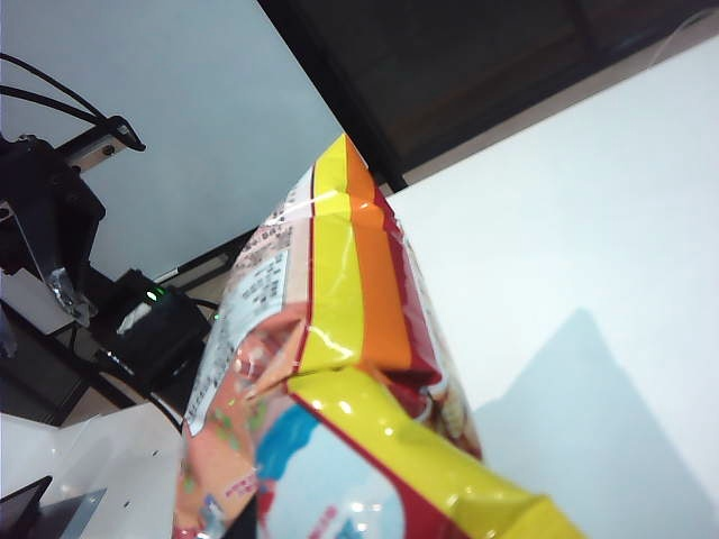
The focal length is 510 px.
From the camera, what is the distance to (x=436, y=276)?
16.94 inches

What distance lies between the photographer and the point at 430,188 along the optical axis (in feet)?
1.875

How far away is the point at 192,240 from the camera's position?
3.711 feet

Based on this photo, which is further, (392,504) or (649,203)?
(649,203)

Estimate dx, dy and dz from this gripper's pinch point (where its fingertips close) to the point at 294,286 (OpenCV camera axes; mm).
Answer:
(-7, -33, 21)

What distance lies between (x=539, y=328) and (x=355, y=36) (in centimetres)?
246.8

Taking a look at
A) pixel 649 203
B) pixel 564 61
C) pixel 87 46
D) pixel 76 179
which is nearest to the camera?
pixel 76 179

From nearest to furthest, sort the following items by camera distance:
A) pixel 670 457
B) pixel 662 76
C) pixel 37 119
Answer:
pixel 670 457 → pixel 662 76 → pixel 37 119

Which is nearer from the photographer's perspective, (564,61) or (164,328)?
(164,328)

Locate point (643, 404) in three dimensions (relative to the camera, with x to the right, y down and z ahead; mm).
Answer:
(131, 65, 243)

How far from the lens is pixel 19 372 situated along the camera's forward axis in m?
2.063

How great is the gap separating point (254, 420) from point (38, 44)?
1087 mm

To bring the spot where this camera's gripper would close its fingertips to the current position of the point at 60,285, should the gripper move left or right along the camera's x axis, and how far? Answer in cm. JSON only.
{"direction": "left", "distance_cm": 13.1}

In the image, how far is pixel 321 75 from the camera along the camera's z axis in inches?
35.83

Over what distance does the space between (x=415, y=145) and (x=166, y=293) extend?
2.481 metres

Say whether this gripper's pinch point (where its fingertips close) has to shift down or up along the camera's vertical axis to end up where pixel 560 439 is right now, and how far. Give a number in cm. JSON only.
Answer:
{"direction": "down", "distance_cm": 4.8}

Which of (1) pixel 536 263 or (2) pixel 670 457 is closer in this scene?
(2) pixel 670 457

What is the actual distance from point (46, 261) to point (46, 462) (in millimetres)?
486

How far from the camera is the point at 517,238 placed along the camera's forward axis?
40.2 cm

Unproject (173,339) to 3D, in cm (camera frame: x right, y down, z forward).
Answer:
(-15.5, 5.8, 41.4)

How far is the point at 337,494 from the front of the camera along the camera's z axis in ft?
0.244

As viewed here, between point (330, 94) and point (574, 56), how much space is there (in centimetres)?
201.6

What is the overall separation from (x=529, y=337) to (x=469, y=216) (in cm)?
18.0

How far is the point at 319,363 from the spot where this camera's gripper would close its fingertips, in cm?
1.9

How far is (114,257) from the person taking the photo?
3.815 feet

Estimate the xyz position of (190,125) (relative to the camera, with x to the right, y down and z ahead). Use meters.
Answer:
(-0.335, -0.272, 0.978)

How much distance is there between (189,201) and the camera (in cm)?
107.5
